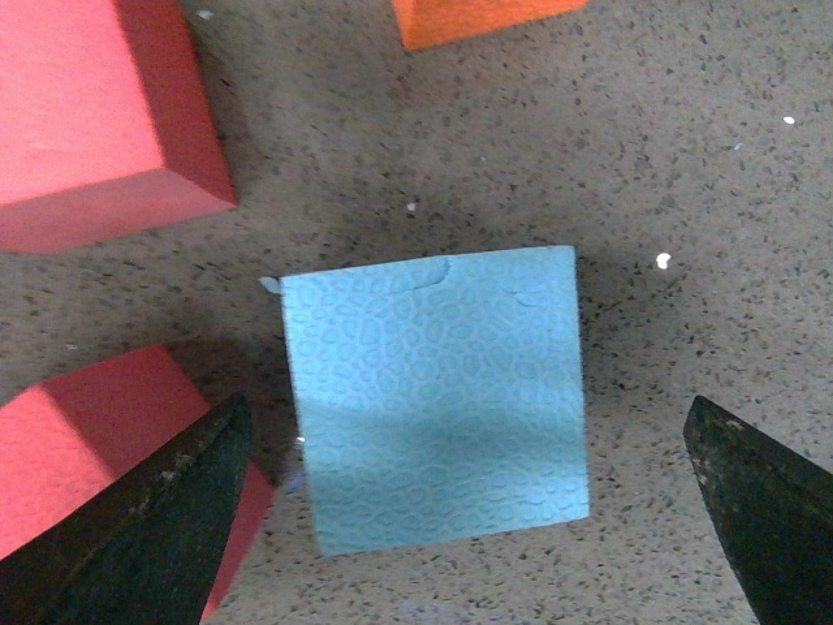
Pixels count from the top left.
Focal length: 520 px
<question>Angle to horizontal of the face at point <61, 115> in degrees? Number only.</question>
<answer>1</answer>
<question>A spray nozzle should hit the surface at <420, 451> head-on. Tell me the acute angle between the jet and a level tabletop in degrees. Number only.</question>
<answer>89</answer>
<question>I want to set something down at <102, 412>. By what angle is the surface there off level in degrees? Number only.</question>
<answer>83</answer>
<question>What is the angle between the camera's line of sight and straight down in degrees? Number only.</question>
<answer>7</answer>
